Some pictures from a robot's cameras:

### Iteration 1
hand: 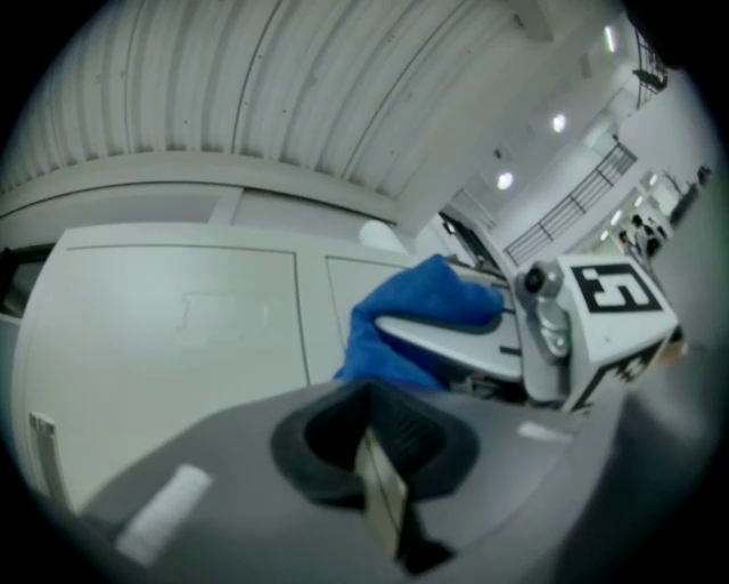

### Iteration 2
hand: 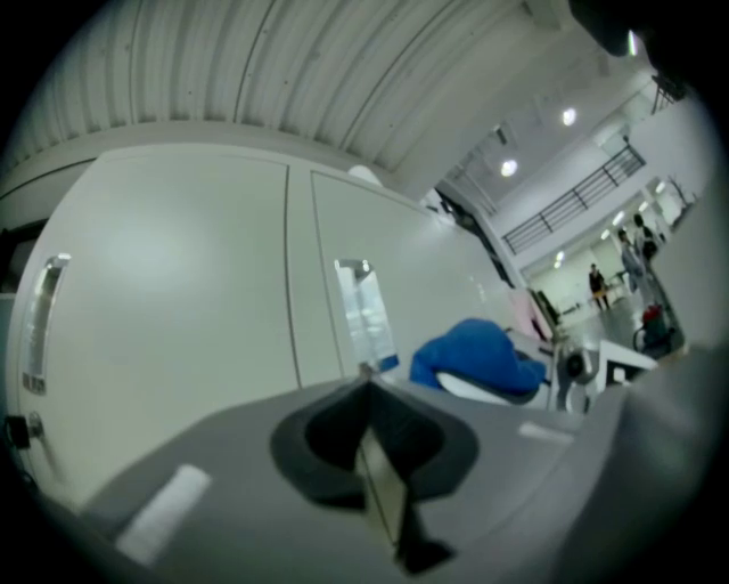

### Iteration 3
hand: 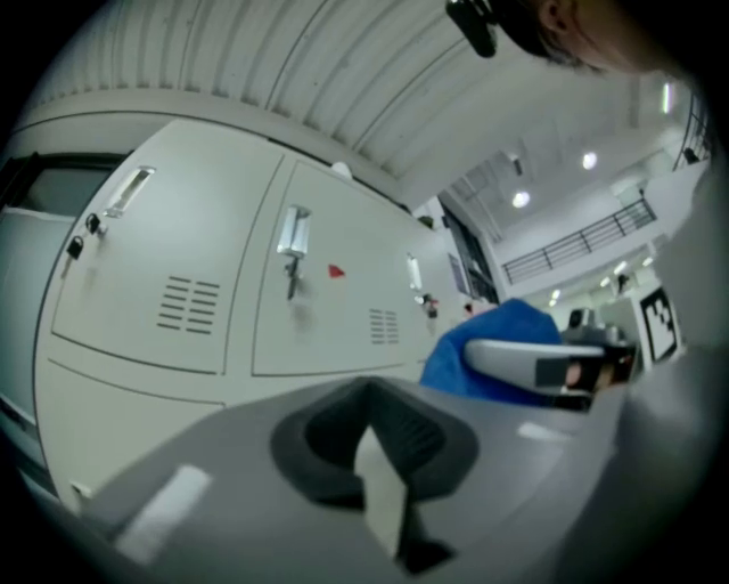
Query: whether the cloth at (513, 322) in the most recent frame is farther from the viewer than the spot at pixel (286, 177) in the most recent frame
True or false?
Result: false
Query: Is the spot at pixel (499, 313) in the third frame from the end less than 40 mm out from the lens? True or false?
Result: false
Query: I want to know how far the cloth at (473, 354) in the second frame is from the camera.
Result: around 116 mm
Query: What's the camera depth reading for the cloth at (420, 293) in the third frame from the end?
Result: around 113 mm
